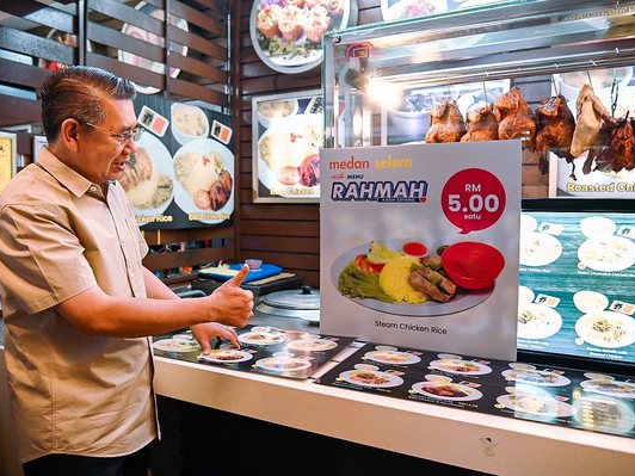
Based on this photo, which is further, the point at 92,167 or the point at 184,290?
the point at 184,290

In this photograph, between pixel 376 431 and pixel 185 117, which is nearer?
pixel 376 431

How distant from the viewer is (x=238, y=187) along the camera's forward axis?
3090mm

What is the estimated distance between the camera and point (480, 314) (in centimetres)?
141

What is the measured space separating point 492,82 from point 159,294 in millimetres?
1642

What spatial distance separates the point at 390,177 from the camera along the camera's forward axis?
155cm

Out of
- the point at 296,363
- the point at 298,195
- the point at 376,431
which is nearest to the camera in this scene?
the point at 376,431

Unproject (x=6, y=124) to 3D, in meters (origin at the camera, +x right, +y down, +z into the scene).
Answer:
(-1.34, -0.49, 2.07)

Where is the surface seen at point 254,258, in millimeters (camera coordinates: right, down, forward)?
(-404, 132, 3052)

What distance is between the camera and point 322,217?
1685 mm

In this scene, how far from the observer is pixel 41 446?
4.03 feet

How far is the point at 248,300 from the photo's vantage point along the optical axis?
122 centimetres

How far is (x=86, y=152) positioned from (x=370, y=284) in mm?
937

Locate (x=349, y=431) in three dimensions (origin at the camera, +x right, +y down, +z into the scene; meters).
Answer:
(0.08, 0.48, 1.15)

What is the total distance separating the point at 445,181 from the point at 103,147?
3.25 feet

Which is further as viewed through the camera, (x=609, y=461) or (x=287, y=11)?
(x=287, y=11)

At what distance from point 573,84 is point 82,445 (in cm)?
206

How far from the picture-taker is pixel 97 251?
1.25 m

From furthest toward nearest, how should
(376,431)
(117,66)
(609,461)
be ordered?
(117,66), (376,431), (609,461)

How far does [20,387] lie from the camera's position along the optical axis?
1.25m

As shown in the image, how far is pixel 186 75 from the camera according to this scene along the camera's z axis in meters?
2.94

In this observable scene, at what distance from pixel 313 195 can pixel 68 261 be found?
1.74 metres

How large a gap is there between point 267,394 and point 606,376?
0.92 metres
